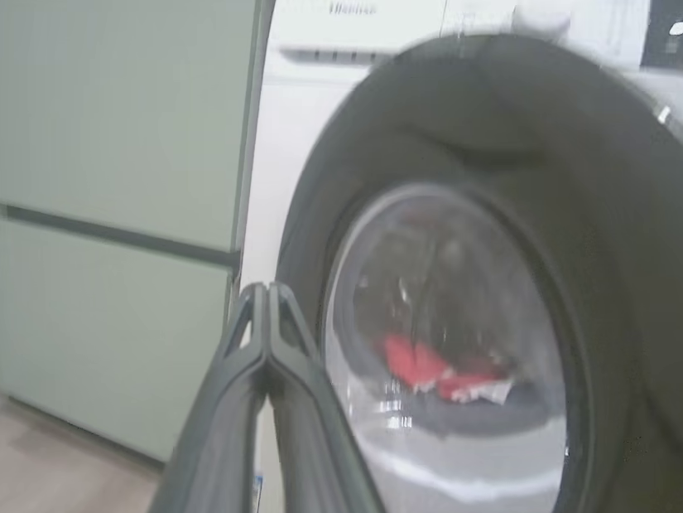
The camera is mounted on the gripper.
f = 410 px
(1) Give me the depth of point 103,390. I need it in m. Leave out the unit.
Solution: 0.705
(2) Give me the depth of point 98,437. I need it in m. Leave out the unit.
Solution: 0.785
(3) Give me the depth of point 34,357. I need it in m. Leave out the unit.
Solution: 0.736
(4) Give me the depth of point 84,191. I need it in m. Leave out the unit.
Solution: 0.632
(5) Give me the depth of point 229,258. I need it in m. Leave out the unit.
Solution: 0.609
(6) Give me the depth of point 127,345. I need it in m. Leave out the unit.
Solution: 0.673
